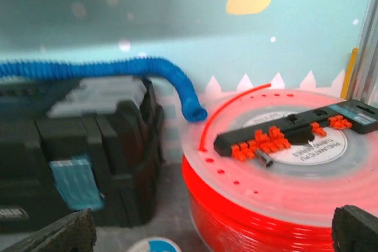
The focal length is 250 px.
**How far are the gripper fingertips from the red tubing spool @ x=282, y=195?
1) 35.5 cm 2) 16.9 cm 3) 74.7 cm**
2

